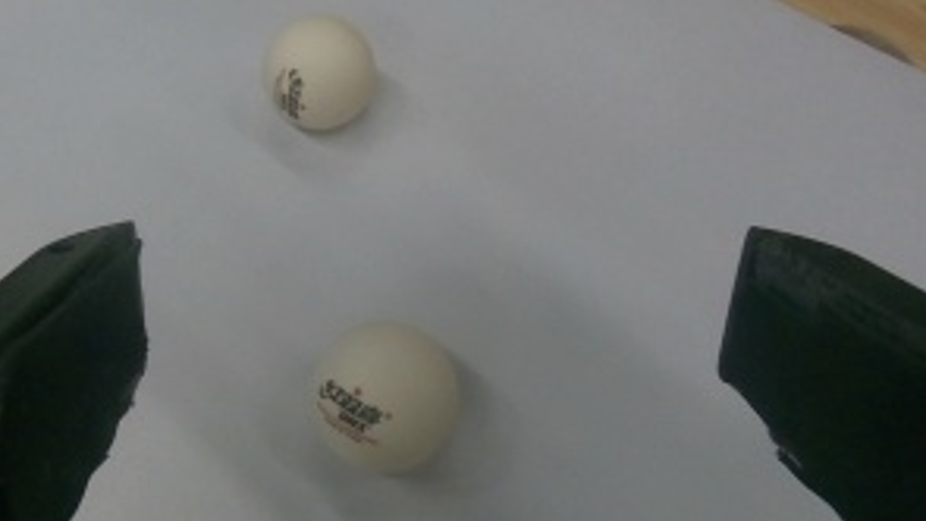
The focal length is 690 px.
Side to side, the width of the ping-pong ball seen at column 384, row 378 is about 0.04 metres.
